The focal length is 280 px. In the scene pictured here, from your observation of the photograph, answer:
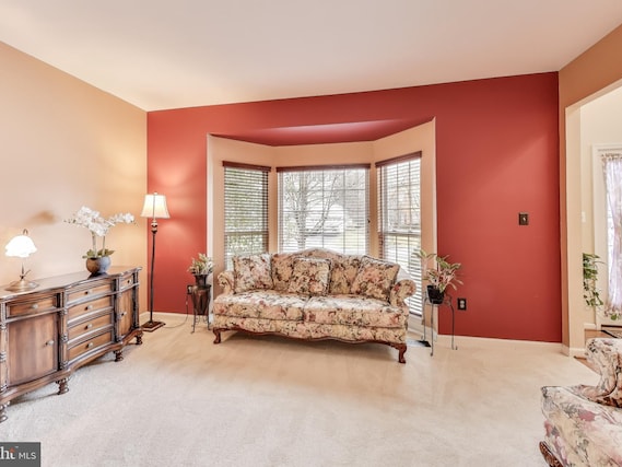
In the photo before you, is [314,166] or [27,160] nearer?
[27,160]

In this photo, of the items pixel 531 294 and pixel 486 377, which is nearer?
pixel 486 377

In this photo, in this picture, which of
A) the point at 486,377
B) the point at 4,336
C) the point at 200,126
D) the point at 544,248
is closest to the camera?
the point at 4,336

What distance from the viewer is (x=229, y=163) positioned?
152 inches

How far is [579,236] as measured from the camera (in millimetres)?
2728

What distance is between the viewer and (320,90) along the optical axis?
325cm

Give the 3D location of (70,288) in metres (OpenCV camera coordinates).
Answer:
(-1.92, 0.44, 2.30)

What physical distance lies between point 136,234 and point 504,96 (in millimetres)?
4622

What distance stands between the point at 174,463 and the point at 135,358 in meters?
1.56

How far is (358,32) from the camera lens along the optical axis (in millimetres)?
2249

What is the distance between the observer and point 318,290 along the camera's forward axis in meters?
3.23

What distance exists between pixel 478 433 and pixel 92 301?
3114 millimetres

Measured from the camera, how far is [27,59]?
2.59 m

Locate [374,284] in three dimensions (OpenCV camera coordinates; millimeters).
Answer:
(696, 562, 3088)

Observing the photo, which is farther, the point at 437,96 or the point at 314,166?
the point at 314,166

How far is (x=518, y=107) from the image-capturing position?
9.55 feet

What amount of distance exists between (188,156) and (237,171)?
645 mm

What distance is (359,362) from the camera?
8.66 feet

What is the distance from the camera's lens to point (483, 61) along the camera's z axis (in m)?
2.66

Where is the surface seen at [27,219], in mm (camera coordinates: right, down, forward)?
(-2558, -128, 2602)

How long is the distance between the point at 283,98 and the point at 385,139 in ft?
4.65

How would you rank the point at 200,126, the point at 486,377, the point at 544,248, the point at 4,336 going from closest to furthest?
the point at 4,336, the point at 486,377, the point at 544,248, the point at 200,126

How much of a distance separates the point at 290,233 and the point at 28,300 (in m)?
2.77
